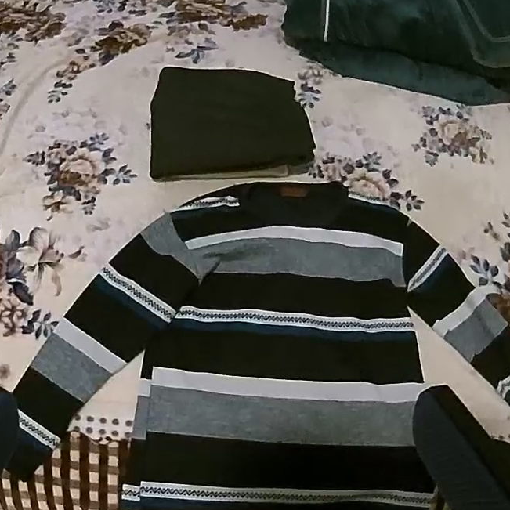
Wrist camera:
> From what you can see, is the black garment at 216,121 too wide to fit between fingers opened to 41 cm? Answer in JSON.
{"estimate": false}
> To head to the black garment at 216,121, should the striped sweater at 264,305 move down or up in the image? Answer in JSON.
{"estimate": "up"}
